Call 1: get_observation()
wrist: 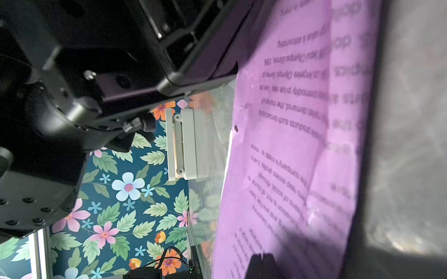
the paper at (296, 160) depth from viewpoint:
8 centimeters
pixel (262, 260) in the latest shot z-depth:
8 centimeters
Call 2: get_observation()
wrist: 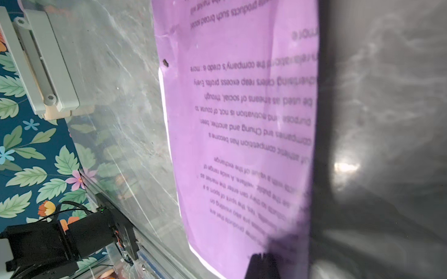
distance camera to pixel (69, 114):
47 centimeters
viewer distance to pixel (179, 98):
13 centimeters
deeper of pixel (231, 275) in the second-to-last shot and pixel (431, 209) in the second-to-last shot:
Pixel (231, 275) in the second-to-last shot
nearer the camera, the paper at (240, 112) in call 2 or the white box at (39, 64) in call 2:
The paper
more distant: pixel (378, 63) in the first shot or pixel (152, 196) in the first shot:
Pixel (152, 196) in the first shot
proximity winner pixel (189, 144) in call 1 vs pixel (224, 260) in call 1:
Pixel (224, 260) in call 1
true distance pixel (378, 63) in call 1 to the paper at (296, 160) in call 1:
4 centimeters
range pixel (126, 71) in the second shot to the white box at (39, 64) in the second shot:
27 centimeters
